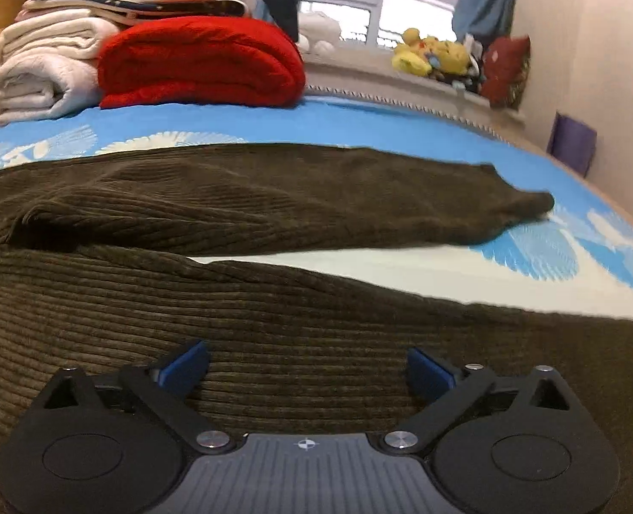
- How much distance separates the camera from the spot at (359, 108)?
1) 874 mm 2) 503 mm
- 1) 874 mm
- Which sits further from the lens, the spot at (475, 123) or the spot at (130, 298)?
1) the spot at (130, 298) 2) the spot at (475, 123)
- 2) the spot at (475, 123)
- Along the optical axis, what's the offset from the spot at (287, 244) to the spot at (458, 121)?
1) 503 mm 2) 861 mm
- 2) 861 mm
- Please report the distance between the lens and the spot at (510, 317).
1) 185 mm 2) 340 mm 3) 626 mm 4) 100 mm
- 1) 185 mm
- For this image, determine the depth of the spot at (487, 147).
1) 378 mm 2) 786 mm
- 2) 786 mm
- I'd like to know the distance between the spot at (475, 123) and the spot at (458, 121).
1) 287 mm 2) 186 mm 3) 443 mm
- 2) 186 mm
